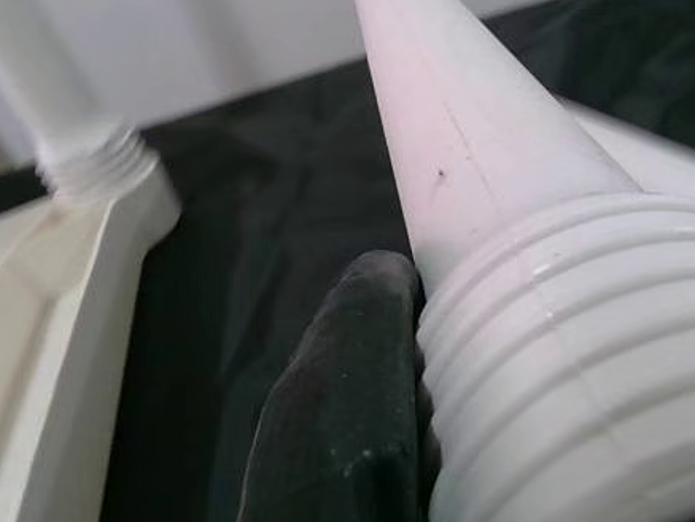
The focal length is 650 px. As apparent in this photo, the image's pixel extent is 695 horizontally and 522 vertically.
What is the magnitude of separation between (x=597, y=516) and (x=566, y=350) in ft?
0.052

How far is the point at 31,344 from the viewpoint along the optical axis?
0.265 meters

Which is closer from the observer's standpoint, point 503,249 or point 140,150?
point 503,249

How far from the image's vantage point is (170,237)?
1.108 feet

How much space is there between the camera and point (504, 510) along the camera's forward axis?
67 mm

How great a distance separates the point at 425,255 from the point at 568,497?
0.121 feet

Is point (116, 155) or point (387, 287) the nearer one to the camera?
point (387, 287)

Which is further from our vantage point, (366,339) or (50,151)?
(50,151)

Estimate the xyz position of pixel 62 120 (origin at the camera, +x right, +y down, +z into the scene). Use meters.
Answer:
(-0.133, -0.066, 0.300)

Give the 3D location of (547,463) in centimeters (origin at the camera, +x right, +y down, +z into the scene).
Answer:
(2.1, 2.1, 6.7)

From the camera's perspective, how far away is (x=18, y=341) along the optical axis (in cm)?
26.1

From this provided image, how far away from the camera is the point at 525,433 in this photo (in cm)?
6.8

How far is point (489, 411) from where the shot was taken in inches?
2.68

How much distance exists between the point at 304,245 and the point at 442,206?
202 mm

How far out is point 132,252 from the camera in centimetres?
31.0

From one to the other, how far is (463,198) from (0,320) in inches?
9.21

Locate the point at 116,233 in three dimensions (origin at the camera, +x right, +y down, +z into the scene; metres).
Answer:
(-0.106, -0.013, 0.298)

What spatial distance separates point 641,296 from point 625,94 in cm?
28.7

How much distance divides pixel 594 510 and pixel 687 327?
0.021 meters

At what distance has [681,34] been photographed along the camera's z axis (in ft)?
1.147

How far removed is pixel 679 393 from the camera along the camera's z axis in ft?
0.213
